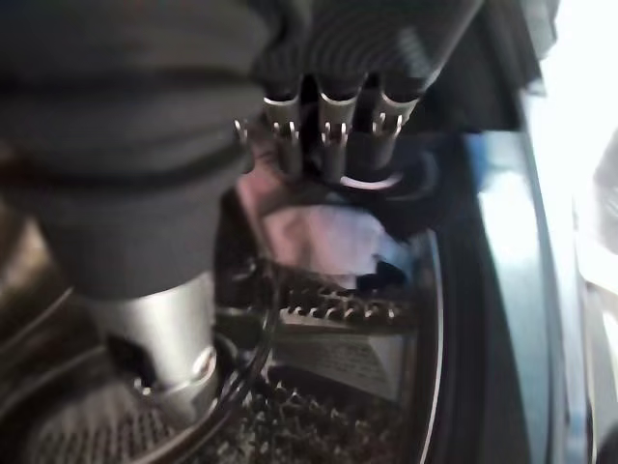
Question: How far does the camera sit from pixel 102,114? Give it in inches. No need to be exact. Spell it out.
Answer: two inches

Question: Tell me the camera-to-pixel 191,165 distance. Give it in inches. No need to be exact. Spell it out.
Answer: two inches

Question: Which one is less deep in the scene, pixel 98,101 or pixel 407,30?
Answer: pixel 98,101

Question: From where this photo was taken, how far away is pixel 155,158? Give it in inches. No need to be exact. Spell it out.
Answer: two inches

